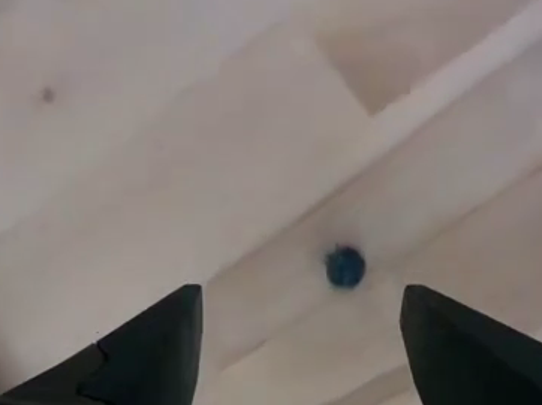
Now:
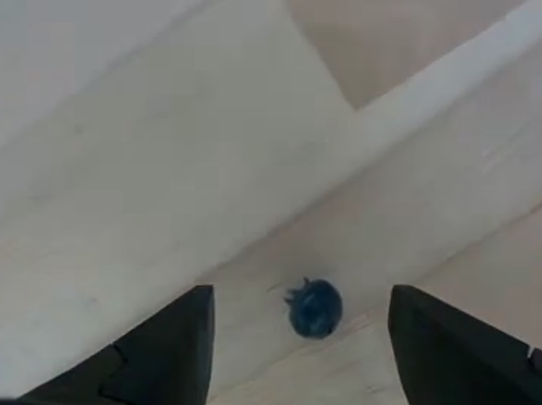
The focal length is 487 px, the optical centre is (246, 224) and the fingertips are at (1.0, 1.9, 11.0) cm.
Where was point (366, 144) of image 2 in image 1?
[377, 142]
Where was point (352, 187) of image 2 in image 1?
[368, 175]
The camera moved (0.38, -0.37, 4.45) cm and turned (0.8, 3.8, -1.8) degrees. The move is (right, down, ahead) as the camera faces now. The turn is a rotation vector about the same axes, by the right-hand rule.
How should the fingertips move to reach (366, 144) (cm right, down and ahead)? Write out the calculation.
In image 1: (377, 142)
Lens distortion: small
With the camera's turn undone = (377, 142) rotated by (-0.8, -3.8, 1.8) degrees = (345, 154)
Parallax in x = 345 - 366 = -21 px
Pixels from centre = 345 - 246 = 99 px
Depth = (focal length * move right - pixels from centre * move ahead) / parallax = (487 * 0.38 - 99 * 4.45) / (-21) = (185.06 - 440.55) / (-21) = -255.49 / (-21) = 12.2 cm
Right of the camera = (x - centre x) * depth / focal length = (366 - 246) * 12.2 / 487 = 3.0 cm
Down from the camera = (y - centre y) * depth / focal length = (144 - 224) * 12.2 / 487 = -2.0 cm
From the fingertips = (right, down, depth) - fingertips = (3.0, -2.0, 12.2) - (1.0, 1.9, 11.0) = (2.0, -3.9, 1.2) cm
Between the fingers? no
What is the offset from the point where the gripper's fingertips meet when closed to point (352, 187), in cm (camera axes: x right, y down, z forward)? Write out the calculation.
In image 1: (368, 175)
Lens distortion: small
With the camera's turn undone = (368, 175) rotated by (-0.8, -3.8, 1.8) degrees = (335, 186)
Parallax in x = 335 - 352 = -17 px
Pixels from centre = 335 - 246 = 89 px
Depth = (focal length * move right - pixels from centre * move ahead) / parallax = (487 * 0.38 - 89 * 4.45) / (-17) = (185.06 - 396.05) / (-17) = -210.99 / (-17) = 12.4 cm
Right of the camera = (x - centre x) * depth / focal length = (352 - 246) * 12.4 / 487 = 2.7 cm
Down from the camera = (y - centre y) * depth / focal length = (187 - 224) * 12.4 / 487 = -0.9 cm
From the fingertips = (right, down, depth) - fingertips = (2.7, -0.9, 12.4) - (1.0, 1.9, 11.0) = (1.7, -2.8, 1.4) cm
Between the fingers? no
